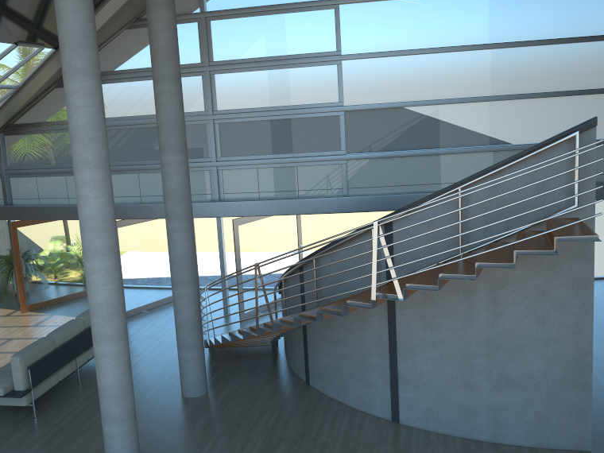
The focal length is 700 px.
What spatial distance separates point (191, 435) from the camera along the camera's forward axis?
28.6 feet

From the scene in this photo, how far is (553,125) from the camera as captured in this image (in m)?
12.8

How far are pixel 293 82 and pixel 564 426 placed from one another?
7.55m

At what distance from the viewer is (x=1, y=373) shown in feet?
33.2

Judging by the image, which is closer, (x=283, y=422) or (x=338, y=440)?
(x=338, y=440)

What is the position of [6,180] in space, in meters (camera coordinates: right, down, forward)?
(-6.35, -0.98, 14.82)

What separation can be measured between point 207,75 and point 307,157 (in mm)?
2415

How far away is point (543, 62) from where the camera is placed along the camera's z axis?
12.6 m

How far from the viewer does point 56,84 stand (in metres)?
13.9

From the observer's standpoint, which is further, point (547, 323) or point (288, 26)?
point (288, 26)

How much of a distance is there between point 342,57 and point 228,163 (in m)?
2.86

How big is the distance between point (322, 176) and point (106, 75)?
465 centimetres

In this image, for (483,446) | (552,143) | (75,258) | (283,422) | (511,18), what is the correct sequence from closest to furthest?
(552,143)
(483,446)
(283,422)
(511,18)
(75,258)

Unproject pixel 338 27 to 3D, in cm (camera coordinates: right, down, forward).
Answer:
(65, -353, 1260)

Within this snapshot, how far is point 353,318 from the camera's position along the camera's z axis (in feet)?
29.6

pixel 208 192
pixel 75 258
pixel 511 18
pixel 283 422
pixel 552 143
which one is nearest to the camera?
pixel 552 143

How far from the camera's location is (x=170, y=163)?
9.33m

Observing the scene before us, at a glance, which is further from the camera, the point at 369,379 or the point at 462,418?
the point at 369,379

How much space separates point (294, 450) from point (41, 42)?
25.7 ft

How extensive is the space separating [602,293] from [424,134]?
15.7 feet

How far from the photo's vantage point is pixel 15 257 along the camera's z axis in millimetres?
14489

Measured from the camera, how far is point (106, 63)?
534 inches

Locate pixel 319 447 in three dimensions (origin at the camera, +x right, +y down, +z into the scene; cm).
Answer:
(20, 259, 827)
